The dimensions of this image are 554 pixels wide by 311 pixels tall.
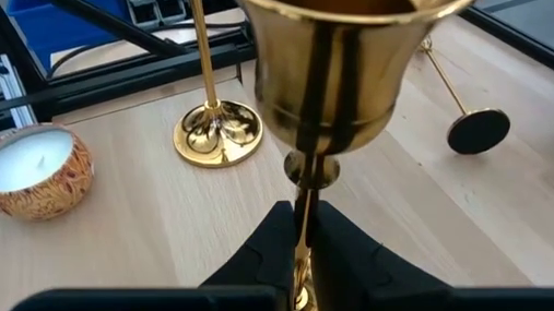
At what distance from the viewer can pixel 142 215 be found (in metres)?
0.220

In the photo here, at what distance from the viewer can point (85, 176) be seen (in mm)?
221

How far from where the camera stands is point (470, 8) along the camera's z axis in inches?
25.60

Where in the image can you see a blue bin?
(105, 6)

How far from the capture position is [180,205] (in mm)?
225

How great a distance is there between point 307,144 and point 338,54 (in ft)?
0.077

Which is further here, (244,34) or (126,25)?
(244,34)

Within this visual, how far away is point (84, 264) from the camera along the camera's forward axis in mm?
199

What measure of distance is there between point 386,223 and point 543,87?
34.7cm

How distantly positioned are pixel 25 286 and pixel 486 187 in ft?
1.441

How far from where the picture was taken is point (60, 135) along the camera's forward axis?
0.227m

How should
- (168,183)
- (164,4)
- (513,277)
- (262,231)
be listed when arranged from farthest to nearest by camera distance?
(164,4)
(513,277)
(168,183)
(262,231)

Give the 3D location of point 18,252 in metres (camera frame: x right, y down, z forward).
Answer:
(-0.155, 0.058, 0.203)

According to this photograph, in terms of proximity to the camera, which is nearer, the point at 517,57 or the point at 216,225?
the point at 216,225

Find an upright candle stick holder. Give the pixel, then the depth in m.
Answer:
(351, 32), 0.059 m

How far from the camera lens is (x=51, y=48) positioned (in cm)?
188.7

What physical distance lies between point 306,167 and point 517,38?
656mm

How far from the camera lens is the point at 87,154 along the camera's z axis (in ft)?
0.746

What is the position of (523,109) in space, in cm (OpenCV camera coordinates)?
(33.8, -6.3, 49.3)
